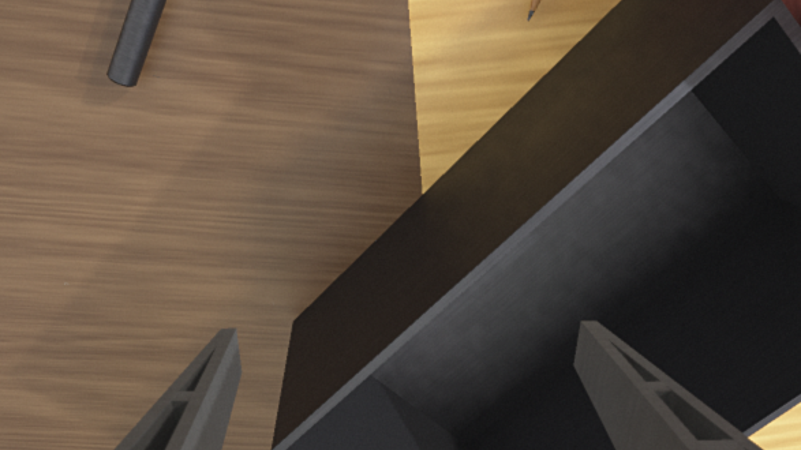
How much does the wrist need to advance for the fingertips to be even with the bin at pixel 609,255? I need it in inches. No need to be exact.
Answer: 5 in
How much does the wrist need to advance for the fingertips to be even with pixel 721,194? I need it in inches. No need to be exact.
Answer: 5 in
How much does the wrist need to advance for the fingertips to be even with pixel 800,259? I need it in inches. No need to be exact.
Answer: 4 in
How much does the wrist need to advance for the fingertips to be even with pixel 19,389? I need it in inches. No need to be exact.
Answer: 5 in
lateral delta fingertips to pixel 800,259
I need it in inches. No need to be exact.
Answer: 7 in to the right
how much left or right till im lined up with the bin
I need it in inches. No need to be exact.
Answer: 4 in to the right
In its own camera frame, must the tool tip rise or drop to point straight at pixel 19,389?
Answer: down
